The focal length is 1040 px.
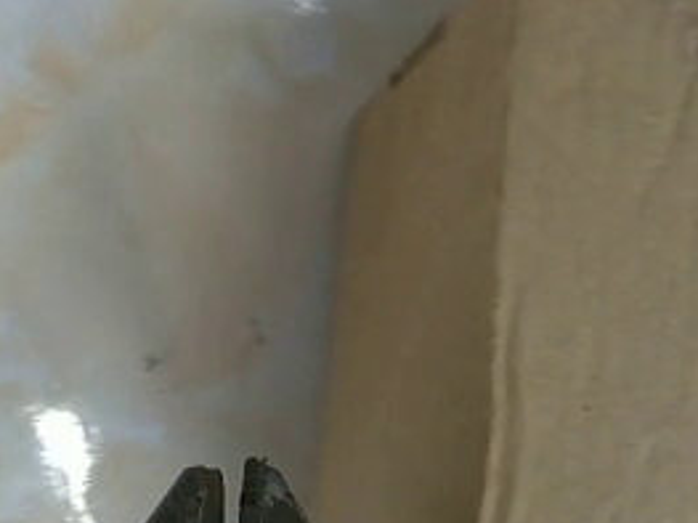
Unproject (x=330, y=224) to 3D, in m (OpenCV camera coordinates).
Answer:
(-0.004, -0.008, 0.224)

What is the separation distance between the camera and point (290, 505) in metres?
0.12

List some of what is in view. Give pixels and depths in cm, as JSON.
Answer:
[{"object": "tall box panel", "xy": [688, 306], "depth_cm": 13.2}]

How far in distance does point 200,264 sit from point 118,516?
0.190 ft

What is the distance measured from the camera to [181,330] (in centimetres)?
21.6

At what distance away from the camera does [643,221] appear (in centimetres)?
13.2

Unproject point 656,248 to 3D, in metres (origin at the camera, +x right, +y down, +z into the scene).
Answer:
(0.037, -0.001, 0.132)

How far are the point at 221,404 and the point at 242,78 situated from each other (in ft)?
0.23

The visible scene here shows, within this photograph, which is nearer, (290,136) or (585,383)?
(585,383)

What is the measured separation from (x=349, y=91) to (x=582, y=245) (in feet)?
0.33

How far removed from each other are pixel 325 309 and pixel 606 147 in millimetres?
105

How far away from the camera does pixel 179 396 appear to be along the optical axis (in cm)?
21.8

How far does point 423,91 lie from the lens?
0.17m

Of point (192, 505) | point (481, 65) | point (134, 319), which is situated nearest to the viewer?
point (192, 505)

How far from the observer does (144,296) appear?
21.2 cm

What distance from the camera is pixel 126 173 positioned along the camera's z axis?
206mm

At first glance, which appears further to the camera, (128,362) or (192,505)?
(128,362)

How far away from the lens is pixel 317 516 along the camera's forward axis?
0.22 metres
